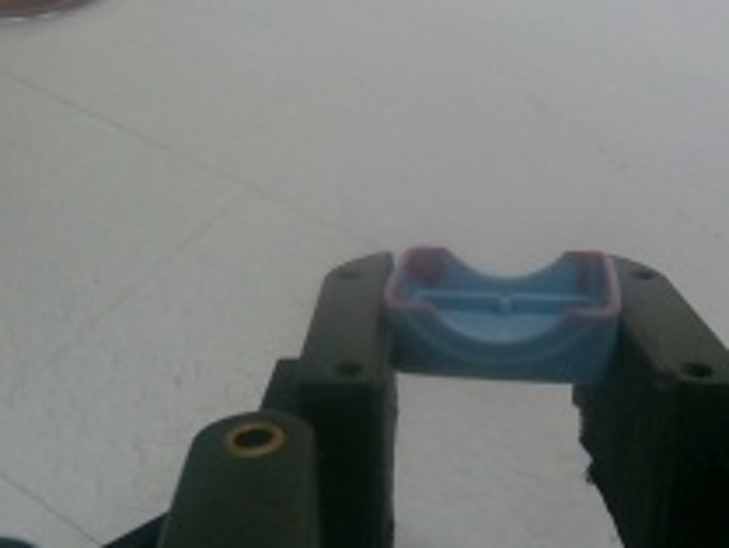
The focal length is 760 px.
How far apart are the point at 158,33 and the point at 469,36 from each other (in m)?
0.106

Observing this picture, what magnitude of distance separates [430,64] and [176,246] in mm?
113

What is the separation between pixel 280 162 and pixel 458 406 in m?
0.092

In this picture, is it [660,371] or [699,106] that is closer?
[660,371]

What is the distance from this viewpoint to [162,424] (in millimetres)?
156

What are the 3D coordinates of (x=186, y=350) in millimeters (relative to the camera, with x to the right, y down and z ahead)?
(-38, 17, 169)

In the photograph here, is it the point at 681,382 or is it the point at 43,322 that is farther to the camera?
the point at 43,322

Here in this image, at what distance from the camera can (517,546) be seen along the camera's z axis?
139mm

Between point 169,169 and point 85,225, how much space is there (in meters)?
0.028

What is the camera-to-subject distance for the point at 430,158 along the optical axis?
21.8 centimetres

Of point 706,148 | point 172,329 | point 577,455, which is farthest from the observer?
point 706,148

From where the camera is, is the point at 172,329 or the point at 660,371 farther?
the point at 172,329

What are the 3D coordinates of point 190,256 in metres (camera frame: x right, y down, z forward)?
(-0.042, -0.004, 0.188)

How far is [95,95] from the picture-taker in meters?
0.233

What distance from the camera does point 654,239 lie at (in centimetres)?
19.8

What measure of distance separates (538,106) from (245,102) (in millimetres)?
92

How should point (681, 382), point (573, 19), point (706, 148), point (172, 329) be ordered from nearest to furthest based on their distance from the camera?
point (681, 382)
point (172, 329)
point (706, 148)
point (573, 19)

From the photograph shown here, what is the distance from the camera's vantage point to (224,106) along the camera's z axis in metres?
0.232

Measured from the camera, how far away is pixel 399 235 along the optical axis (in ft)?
0.643

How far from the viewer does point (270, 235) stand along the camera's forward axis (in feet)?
0.638

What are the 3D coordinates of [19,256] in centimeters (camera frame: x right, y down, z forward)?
(-8.2, -0.4, 18.7)

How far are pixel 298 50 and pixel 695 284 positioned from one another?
0.148 meters

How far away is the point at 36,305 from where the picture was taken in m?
0.177
